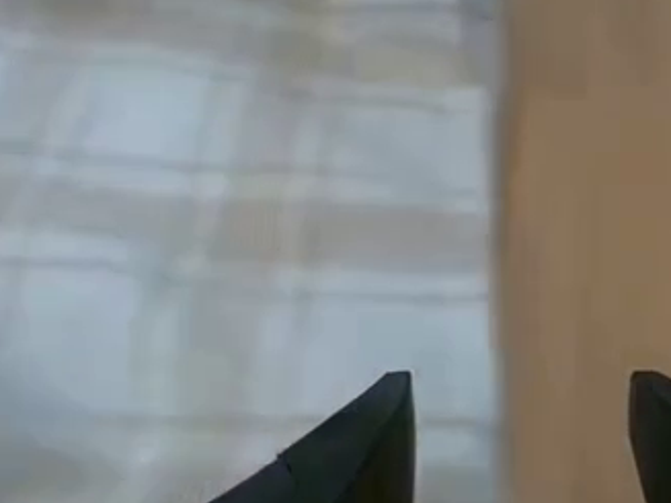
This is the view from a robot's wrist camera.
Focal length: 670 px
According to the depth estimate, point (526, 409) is 15.6 cm from the camera.
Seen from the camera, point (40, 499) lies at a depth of 14.7 cm.
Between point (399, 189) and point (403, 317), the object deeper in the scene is point (399, 189).
